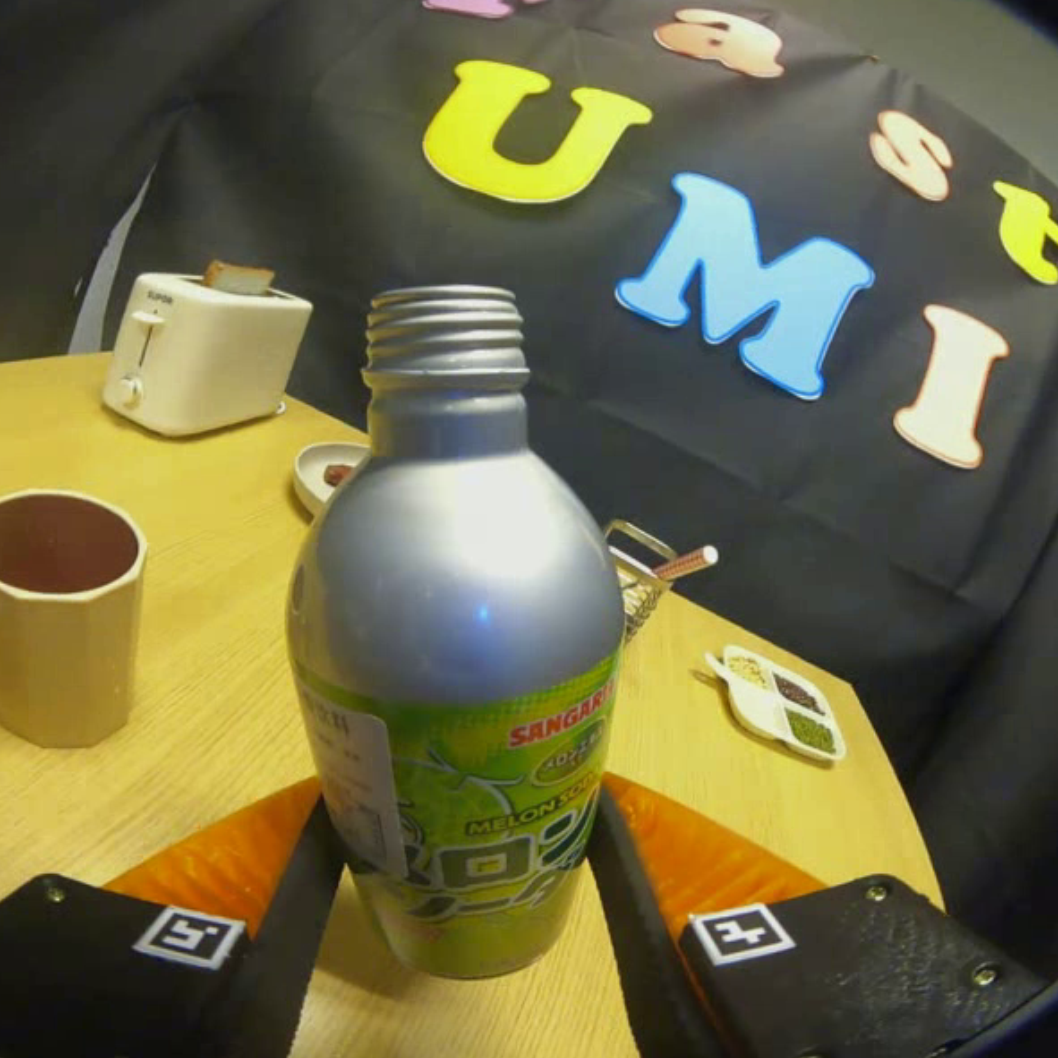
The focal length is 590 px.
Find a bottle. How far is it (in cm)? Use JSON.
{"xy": [459, 638], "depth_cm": 8.2}
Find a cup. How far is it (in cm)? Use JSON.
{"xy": [51, 614], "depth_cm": 17.0}
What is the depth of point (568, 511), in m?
0.096
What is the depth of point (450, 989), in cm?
17.6
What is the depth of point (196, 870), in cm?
9.0
